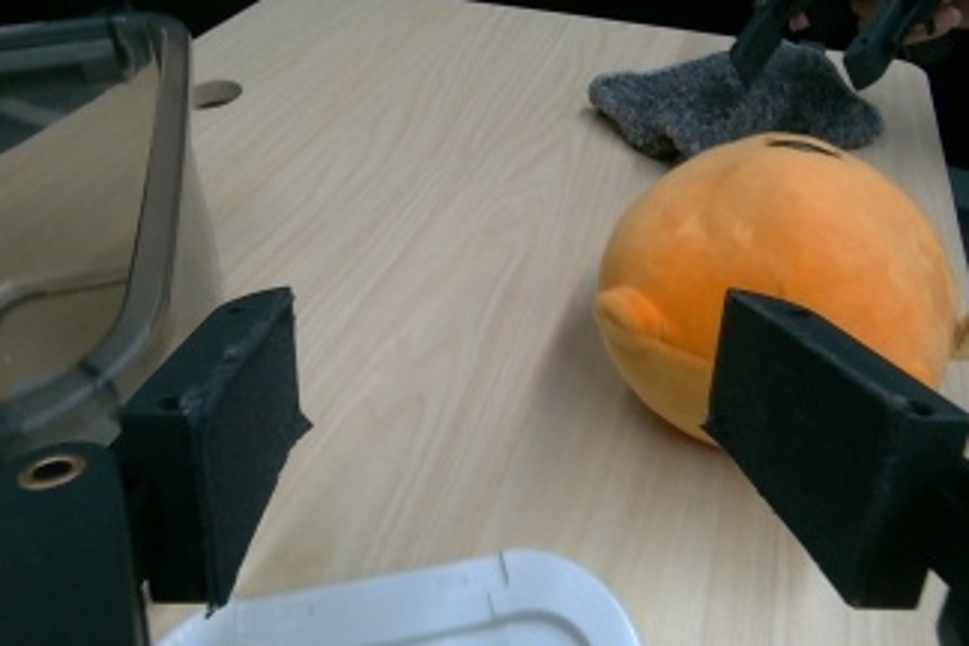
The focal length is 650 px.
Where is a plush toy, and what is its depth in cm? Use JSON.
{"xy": [785, 270], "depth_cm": 21.1}
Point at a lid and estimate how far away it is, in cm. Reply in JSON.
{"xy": [444, 617], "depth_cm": 21.5}
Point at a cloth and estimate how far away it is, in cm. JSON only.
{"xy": [725, 97], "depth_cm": 41.0}
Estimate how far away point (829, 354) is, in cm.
7.9
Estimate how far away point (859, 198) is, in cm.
22.6
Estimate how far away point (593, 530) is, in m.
0.246
